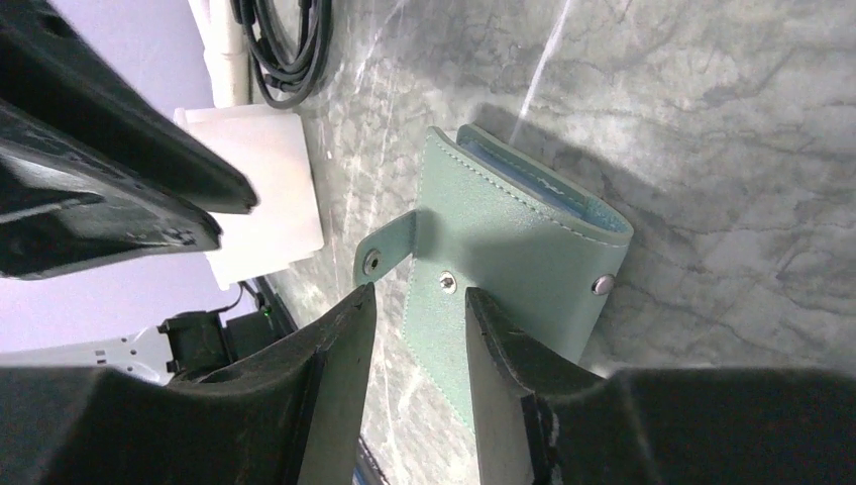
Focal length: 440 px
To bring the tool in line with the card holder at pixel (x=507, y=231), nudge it right.
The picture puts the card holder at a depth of 12.8 centimeters.
